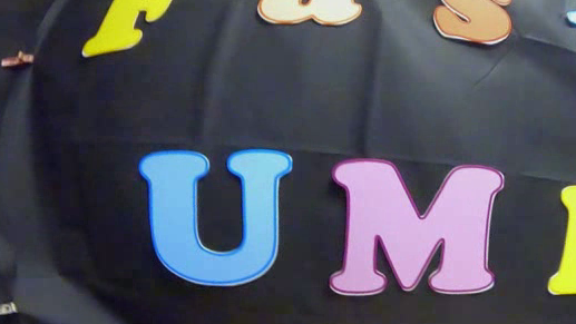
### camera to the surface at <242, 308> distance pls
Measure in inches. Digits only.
29.5

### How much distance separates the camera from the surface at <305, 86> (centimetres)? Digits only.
75.3

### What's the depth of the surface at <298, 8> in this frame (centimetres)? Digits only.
79.2

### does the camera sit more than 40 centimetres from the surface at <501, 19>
Yes

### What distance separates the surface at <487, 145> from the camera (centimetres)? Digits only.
67.6

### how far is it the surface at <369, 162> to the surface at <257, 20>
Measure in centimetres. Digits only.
46.3

